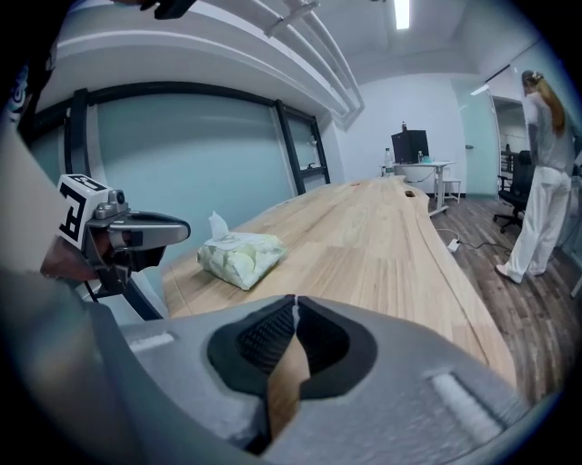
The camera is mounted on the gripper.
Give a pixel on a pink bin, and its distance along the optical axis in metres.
I can't answer that: there isn't a pink bin in the photo.

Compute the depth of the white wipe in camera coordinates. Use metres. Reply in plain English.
About 0.25m from the camera.

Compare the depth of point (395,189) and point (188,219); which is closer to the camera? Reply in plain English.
It's point (395,189).

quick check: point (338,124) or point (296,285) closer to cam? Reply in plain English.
Point (296,285) is the nearer one.

